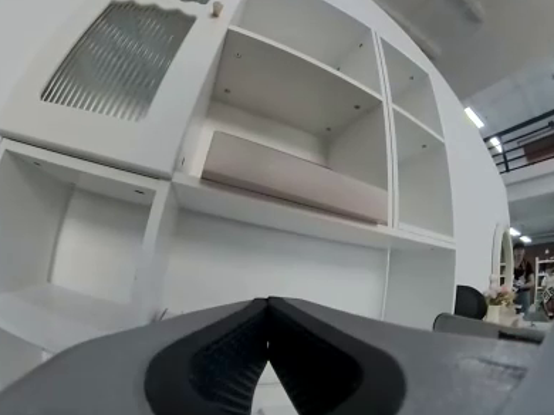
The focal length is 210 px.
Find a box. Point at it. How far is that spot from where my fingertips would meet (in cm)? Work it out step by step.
Where the fingertips would meet: at (286, 293), depth: about 11.0 cm
Box: at (287, 179), depth: about 29.8 cm
Ahead = object depth - fingertip depth = 29.8 - 11.0 = 18.8 cm
Right of the fingertips: about 1.4 cm
Down from the fingertips: about -7.4 cm
Total distance = sqrt(ahead^2 + right^2 + down^2) = sqrt(18.8^2 + 1.4^2 + (-7.4)^2) = 20.3 cm
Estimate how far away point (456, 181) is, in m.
1.027
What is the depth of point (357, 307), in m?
0.626
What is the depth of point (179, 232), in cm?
48.9
